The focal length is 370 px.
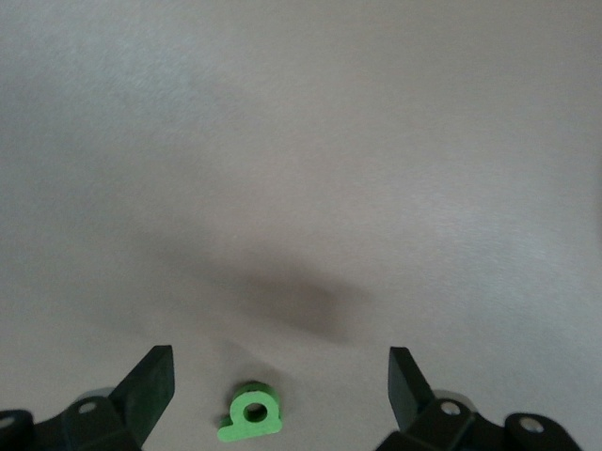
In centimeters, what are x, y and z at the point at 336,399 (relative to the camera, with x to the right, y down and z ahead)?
(1.6, 8.6, 18.3)

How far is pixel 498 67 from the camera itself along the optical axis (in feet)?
0.527

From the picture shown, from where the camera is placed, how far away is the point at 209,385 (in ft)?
0.595

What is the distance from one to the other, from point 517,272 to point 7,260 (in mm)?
244

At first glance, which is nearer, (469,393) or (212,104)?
(212,104)

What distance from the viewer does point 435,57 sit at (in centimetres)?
16.0

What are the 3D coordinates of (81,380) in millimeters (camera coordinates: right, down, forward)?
(-111, 75, 180)

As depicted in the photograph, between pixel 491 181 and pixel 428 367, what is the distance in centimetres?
9.5

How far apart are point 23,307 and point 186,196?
0.097m

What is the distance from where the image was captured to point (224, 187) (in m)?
0.167

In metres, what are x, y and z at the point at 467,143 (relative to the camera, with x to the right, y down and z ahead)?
(0.075, -0.039, 0.165)

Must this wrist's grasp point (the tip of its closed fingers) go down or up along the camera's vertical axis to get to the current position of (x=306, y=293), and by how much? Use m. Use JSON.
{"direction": "up", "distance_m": 0.032}

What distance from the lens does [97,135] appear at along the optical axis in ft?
0.536

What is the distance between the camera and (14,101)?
0.161m

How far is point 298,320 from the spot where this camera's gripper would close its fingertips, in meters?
0.023

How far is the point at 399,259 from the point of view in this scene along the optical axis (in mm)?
173

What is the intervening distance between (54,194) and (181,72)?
0.266ft

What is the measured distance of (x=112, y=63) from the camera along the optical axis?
0.159 m

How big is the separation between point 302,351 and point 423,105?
0.129m

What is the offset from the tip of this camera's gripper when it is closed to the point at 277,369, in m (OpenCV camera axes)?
(-0.003, 0.007, 0.016)

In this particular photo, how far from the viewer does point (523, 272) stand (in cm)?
17.4

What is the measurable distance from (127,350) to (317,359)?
9.4 cm

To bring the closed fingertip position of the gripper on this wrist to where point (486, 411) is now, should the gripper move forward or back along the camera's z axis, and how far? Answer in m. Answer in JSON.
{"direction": "forward", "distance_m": 0.020}
